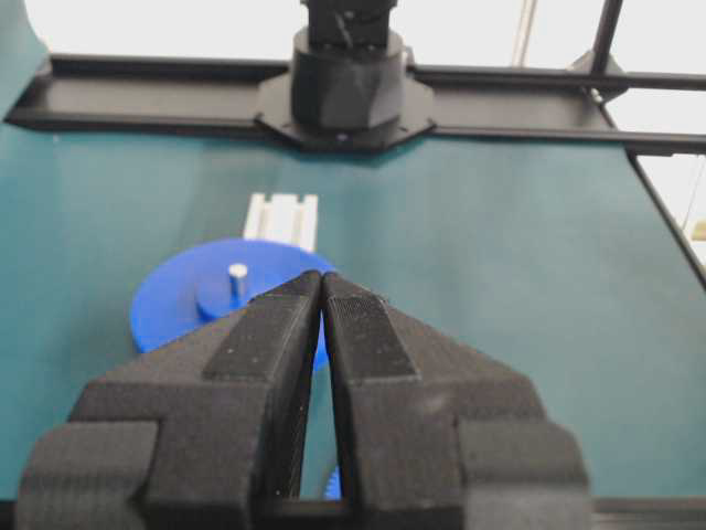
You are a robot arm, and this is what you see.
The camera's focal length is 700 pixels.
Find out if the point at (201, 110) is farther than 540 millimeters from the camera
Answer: Yes
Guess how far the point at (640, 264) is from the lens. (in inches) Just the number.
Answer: 22.1
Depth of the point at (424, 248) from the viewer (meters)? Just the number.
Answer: 0.573
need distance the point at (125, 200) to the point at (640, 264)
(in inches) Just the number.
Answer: 17.4
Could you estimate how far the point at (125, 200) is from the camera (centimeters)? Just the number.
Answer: 63.0
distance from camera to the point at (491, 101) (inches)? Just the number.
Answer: 32.7
